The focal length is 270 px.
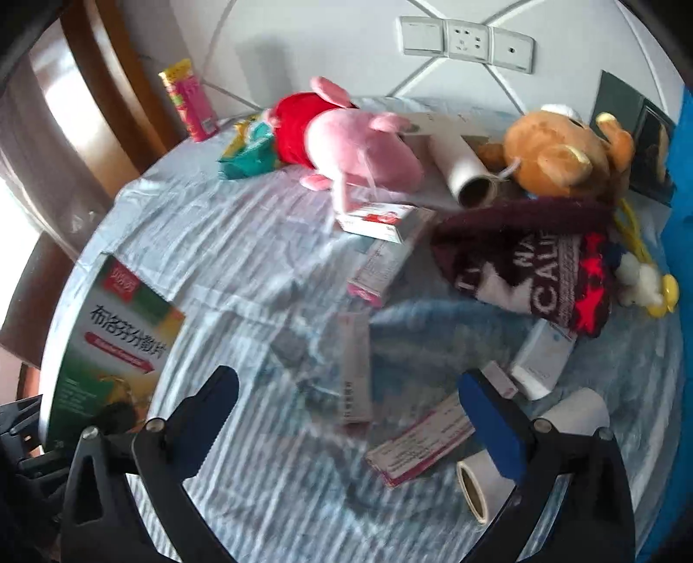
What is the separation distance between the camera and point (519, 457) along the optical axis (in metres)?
0.053

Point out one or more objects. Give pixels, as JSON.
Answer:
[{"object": "pink pig plush", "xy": [347, 139]}, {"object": "brown bear plush", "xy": [559, 152]}, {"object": "dark knit hat", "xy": [533, 264]}]

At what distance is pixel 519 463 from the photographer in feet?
0.170

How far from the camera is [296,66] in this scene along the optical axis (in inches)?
13.53
